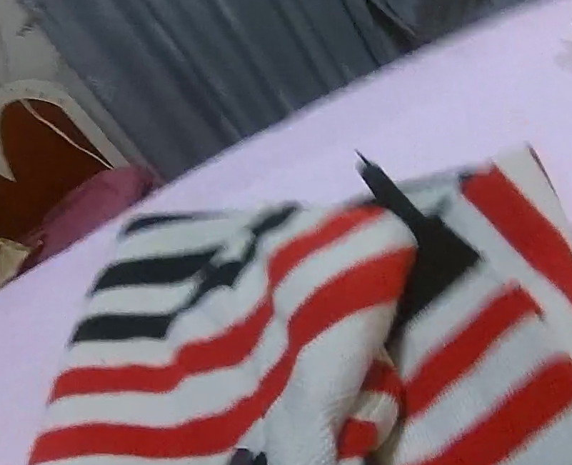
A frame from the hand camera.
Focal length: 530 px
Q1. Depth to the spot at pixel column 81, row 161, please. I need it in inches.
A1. 61.8 inches, roughly.

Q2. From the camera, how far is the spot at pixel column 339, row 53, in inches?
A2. Looks like 53.0 inches.

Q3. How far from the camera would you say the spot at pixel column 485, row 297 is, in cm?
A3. 17.7 centimeters or so.

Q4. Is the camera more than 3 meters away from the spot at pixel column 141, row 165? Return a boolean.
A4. False

